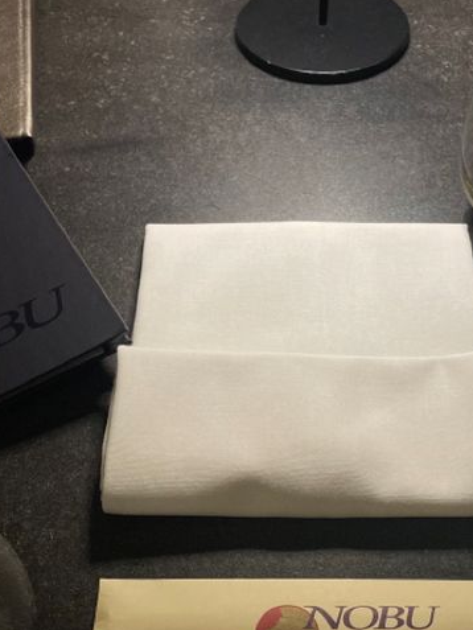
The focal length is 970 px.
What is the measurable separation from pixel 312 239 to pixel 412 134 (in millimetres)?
150

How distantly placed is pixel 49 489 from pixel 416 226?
26 cm

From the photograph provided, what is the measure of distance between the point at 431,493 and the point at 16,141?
36 cm

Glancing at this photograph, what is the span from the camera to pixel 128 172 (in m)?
0.65

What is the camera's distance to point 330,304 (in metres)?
0.54

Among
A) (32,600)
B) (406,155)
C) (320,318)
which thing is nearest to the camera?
(32,600)

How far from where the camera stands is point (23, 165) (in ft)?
2.07

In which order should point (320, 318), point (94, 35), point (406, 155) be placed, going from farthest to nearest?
point (94, 35) → point (406, 155) → point (320, 318)

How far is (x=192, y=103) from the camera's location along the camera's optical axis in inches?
27.8

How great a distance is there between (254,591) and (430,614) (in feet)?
0.25

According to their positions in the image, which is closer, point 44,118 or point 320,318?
point 320,318

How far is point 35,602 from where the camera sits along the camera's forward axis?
439 mm

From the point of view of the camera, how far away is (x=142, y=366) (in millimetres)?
501

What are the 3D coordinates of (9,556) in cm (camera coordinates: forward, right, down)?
(45, -10, 11)

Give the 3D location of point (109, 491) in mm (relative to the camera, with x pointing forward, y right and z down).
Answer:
(463, -59, 83)

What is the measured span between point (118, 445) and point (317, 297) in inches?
5.6

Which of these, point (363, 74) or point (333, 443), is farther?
point (363, 74)

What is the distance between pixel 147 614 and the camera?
1.40ft

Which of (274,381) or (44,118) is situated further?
(44,118)

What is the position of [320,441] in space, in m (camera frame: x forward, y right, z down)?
(0.47, 0.04, 0.06)

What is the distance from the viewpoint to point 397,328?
525 millimetres

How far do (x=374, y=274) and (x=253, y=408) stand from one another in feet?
0.39

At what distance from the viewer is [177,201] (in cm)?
63
